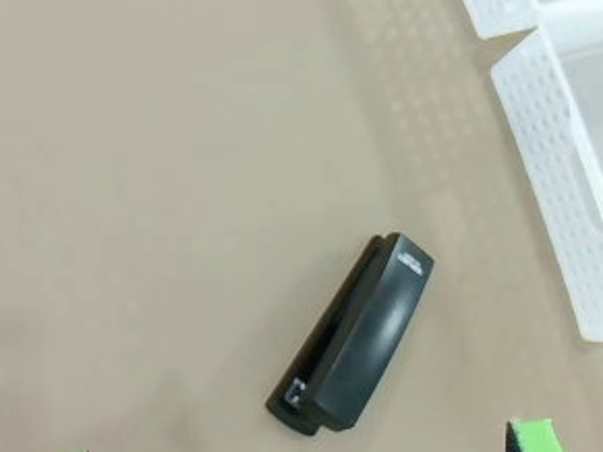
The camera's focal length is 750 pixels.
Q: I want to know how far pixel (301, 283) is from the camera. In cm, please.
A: 42 cm
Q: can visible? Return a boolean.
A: false
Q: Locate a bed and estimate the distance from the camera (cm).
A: no bed visible
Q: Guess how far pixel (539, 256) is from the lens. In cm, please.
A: 48 cm
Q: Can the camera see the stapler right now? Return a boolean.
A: true
